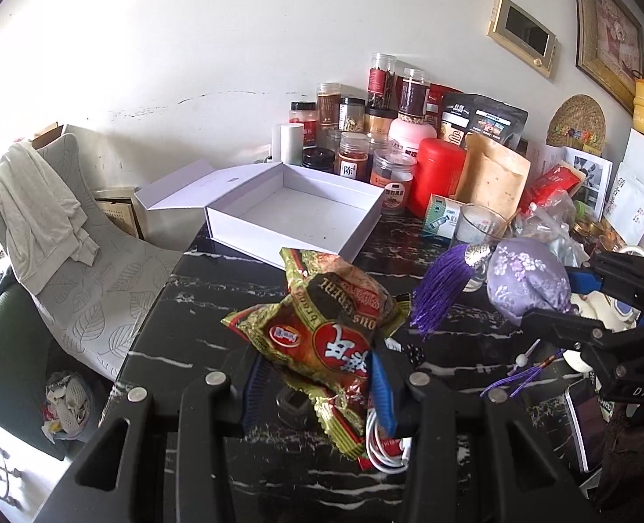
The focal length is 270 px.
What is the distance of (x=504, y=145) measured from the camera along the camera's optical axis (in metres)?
0.399

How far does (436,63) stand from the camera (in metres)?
0.513

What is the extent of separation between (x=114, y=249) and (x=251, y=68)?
2.547 feet

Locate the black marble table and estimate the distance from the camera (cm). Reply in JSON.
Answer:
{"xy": [199, 322], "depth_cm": 32.5}

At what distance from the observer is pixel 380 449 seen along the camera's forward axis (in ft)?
0.668

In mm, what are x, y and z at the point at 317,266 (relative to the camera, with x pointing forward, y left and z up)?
(125, 2, -2)

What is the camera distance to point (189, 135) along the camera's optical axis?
0.697m

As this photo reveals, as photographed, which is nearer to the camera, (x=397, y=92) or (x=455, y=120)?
(x=455, y=120)

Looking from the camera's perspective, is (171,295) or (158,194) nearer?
(171,295)

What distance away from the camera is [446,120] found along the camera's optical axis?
521 mm

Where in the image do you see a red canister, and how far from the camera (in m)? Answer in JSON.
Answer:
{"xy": [439, 175], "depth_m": 0.467}

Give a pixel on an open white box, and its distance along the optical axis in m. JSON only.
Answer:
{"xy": [296, 212], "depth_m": 0.528}

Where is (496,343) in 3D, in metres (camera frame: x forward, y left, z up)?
(0.321, -0.254, -0.120)

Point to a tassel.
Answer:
(436,296)

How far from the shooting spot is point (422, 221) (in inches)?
21.44

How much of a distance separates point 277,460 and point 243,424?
0.205 metres

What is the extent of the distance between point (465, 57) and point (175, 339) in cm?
87.3

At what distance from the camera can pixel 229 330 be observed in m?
0.322

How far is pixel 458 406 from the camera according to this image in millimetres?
69

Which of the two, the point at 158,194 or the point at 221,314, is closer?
the point at 221,314

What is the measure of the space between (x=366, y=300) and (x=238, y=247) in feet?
1.154
